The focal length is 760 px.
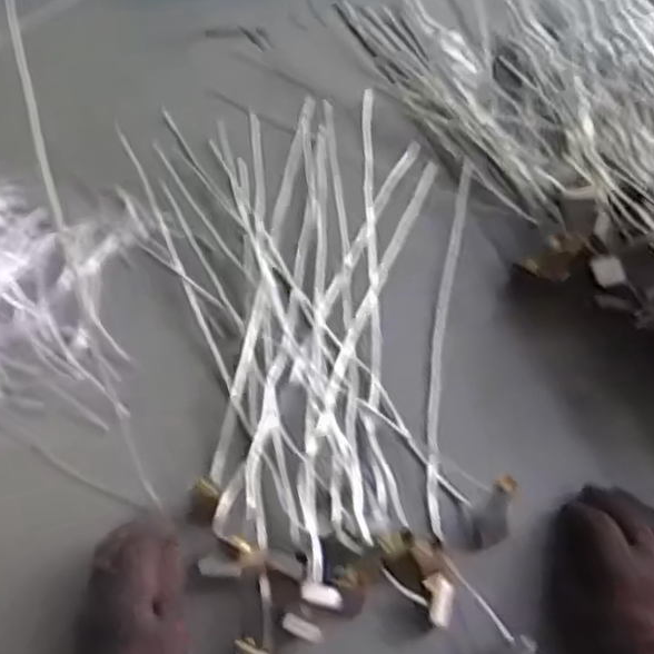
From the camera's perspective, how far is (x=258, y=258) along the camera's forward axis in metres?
0.765

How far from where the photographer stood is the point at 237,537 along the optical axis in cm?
60.2

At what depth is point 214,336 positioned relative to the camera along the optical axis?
721mm

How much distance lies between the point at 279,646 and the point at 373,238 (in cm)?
38.2

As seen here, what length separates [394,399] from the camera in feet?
2.357

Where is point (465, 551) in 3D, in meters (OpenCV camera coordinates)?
(0.106, 0.176, 0.641)

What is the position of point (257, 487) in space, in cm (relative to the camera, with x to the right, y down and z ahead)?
(-6.1, 13.5, 65.1)

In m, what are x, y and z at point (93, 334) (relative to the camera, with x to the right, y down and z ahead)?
(-0.226, 0.007, 0.713)

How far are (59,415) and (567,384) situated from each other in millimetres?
469

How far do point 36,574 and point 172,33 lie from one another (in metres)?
0.703

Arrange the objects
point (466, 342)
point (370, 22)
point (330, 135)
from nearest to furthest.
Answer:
point (466, 342) < point (330, 135) < point (370, 22)

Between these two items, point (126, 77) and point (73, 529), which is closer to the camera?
point (73, 529)

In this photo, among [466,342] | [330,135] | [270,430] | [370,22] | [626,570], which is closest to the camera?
[626,570]

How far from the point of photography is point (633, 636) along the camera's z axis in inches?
22.98

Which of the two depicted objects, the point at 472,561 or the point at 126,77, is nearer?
the point at 472,561

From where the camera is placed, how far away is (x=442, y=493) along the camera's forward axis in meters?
0.669

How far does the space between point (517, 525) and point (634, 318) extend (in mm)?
235

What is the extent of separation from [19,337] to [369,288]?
34.2 cm

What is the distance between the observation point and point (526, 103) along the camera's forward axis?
0.888m

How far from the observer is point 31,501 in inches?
25.32

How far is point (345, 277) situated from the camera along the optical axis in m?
0.753

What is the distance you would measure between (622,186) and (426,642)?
1.461ft

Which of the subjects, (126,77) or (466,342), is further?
(126,77)
